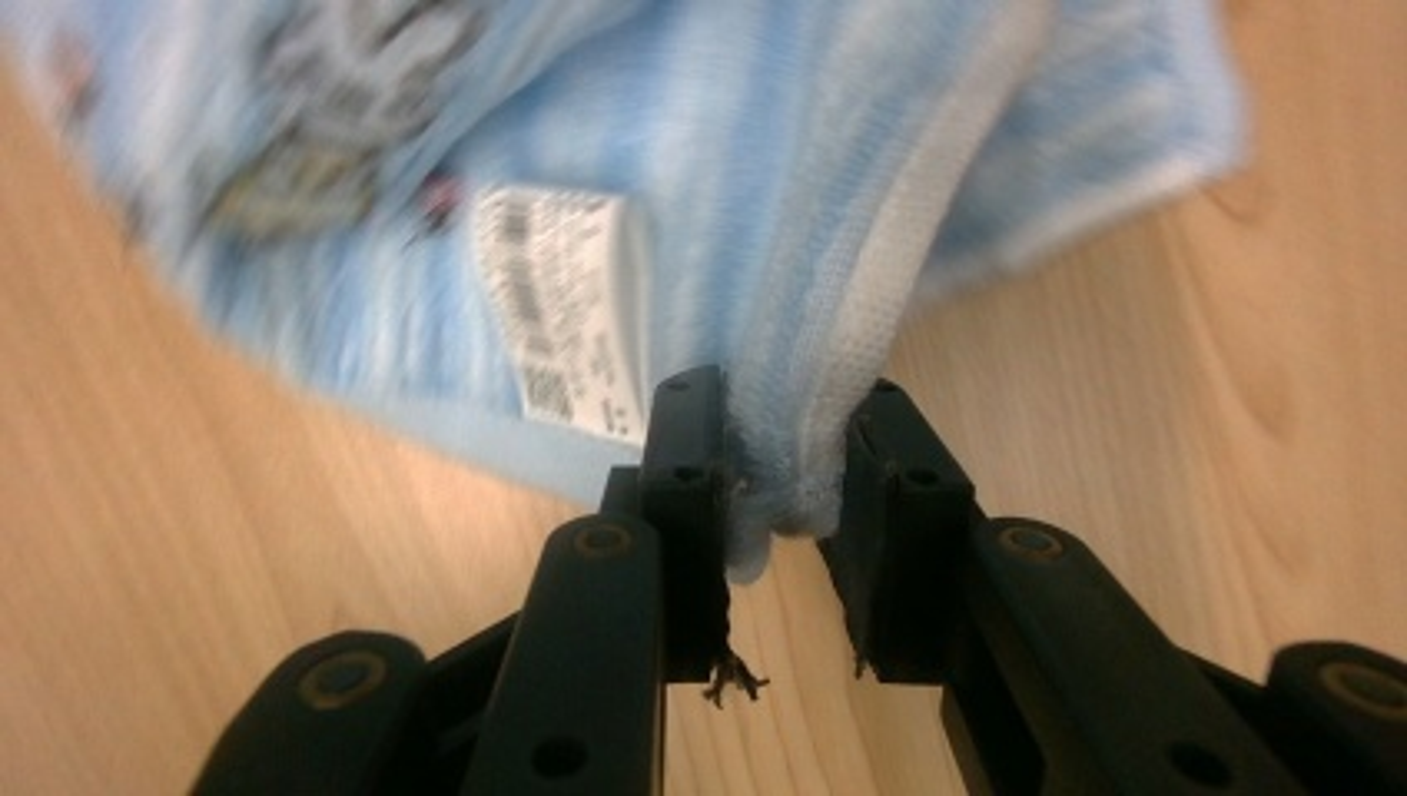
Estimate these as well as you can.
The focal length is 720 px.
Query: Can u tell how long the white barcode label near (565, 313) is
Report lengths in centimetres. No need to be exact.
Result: About 5 cm
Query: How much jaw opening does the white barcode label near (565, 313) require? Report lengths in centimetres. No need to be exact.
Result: About 3 cm
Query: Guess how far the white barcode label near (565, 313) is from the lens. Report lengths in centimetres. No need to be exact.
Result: About 14 cm
